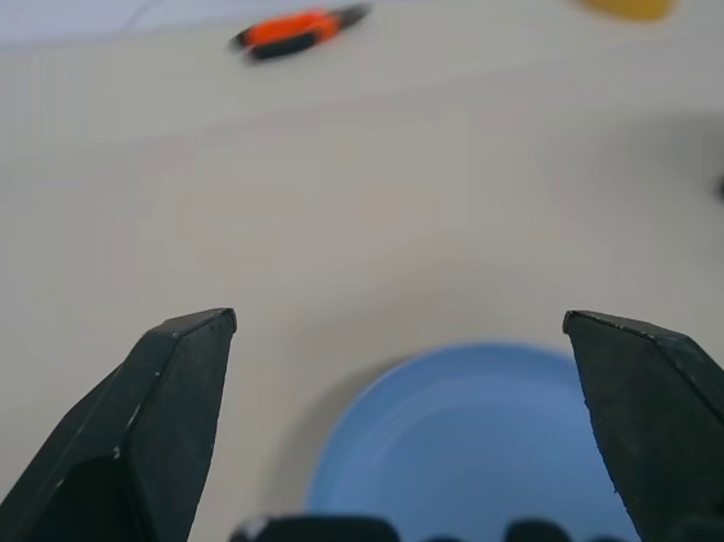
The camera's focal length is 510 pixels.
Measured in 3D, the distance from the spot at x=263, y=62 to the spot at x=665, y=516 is 485 mm.
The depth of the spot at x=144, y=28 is 509 mm.
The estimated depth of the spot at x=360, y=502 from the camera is 210 mm.
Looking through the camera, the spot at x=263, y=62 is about 476 mm away.
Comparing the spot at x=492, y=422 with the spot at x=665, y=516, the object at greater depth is the spot at x=492, y=422.
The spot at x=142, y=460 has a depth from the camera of 62 mm.
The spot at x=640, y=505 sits 76 mm from the camera.
